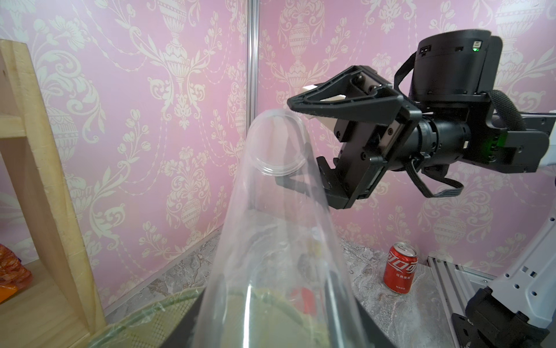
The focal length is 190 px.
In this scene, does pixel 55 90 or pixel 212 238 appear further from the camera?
pixel 212 238

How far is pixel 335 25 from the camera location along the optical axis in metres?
0.641

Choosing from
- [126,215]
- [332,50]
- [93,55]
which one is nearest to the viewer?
[93,55]

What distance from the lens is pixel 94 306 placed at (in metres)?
0.213

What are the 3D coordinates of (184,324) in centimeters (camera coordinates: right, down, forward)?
(-3.0, 4.8, 6.5)

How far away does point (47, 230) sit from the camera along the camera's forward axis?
0.665ft

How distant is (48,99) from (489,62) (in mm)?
623

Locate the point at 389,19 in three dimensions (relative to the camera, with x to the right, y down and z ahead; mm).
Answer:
(333, -417, 573)

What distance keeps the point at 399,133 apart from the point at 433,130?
0.059 m

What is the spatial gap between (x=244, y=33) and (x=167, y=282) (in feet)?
2.718

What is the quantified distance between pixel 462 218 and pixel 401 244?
0.824ft

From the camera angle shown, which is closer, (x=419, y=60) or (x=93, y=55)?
(x=419, y=60)

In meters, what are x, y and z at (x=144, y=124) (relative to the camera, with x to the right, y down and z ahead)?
(-0.331, -0.109, 0.491)

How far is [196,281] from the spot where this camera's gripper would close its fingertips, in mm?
554

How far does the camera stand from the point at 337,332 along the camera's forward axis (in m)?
0.068

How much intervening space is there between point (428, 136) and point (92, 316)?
388 millimetres

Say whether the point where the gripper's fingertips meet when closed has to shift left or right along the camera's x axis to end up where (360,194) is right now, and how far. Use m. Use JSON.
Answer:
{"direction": "right", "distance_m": 0.087}

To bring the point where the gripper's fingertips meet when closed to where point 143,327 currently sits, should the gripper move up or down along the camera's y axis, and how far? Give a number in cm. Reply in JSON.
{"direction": "down", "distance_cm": 8.1}

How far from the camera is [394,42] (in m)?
0.579

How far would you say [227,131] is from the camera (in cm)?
76.0

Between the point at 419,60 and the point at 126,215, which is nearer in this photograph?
the point at 419,60

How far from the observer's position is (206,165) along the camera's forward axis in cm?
69.5

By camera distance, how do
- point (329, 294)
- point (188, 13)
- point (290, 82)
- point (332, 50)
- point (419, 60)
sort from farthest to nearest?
point (290, 82)
point (332, 50)
point (188, 13)
point (419, 60)
point (329, 294)

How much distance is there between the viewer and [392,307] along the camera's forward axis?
0.491 m

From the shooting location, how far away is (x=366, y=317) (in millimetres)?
66

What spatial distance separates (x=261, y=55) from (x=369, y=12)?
397 mm

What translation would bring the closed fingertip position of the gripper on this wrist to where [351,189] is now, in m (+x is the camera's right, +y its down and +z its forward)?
(0.077, -0.033, 0.102)
